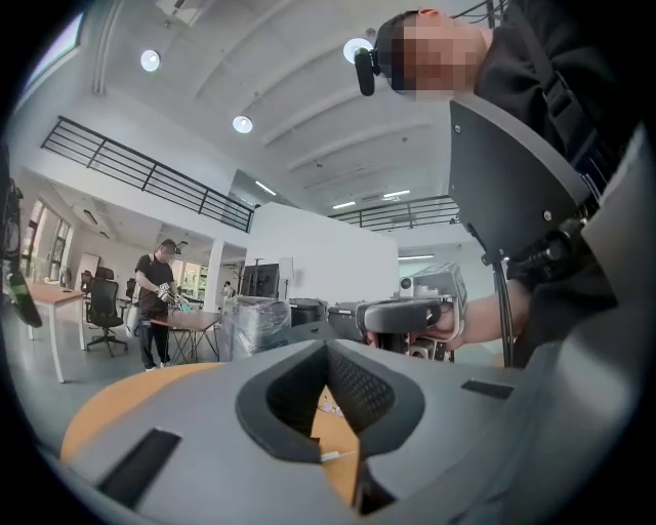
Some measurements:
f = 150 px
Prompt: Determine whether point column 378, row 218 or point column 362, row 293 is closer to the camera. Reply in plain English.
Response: Point column 362, row 293 is nearer the lens.

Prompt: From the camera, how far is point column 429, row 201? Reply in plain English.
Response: Close to 4.64 meters.

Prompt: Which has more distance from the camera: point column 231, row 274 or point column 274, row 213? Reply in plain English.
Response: Point column 231, row 274 is the farther one.

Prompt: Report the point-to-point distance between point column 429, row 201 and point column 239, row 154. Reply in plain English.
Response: 7.33 meters

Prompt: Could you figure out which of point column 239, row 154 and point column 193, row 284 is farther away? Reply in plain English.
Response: Point column 193, row 284 sits farther back.

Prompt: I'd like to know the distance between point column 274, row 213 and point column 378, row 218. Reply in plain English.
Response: Roughly 3.65 meters.

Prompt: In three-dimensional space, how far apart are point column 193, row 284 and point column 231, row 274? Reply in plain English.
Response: ~2.72 meters

